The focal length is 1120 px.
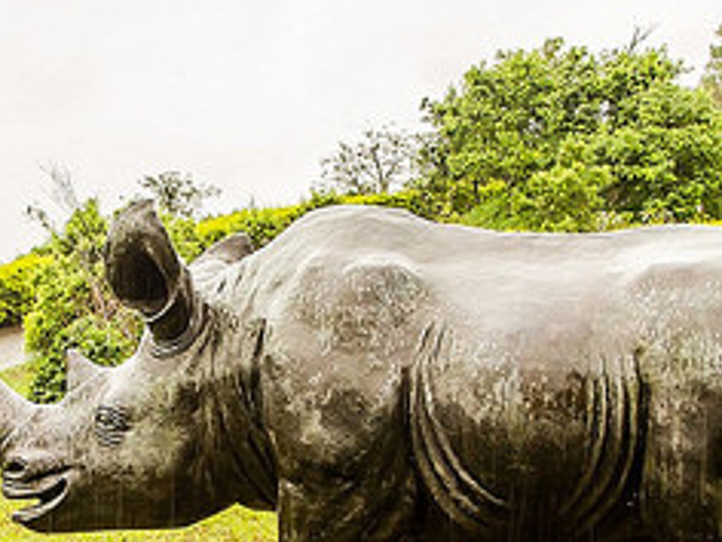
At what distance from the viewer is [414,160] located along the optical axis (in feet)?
74.2

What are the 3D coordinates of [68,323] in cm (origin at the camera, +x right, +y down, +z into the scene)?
(-422, 74, 1588)

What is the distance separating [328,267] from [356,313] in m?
0.25

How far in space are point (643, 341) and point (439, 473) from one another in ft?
2.84

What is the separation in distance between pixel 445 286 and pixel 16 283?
75.6ft

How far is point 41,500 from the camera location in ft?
14.3

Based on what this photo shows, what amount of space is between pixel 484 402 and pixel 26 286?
22.9 m

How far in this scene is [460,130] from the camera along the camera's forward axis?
68.8 ft

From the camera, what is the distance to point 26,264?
26.8 m

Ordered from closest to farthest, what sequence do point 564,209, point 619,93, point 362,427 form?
1. point 362,427
2. point 564,209
3. point 619,93

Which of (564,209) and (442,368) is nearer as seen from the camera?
(442,368)

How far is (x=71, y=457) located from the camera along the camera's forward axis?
14.3 ft

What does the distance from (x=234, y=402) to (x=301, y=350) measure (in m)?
0.40

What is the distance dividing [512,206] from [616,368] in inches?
608

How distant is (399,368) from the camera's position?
13.9 ft

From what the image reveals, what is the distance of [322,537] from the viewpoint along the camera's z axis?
4.17 m

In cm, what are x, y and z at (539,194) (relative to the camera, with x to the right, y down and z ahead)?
(265, -113, 1816)

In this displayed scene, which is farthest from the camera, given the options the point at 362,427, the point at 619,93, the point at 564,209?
the point at 619,93

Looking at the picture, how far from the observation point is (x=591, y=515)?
14.3 ft

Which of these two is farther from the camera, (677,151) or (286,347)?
(677,151)

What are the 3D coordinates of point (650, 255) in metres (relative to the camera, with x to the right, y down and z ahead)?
(1.09, -0.05, 4.65)

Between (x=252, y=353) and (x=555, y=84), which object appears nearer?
(x=252, y=353)

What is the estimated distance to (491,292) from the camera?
4453 millimetres
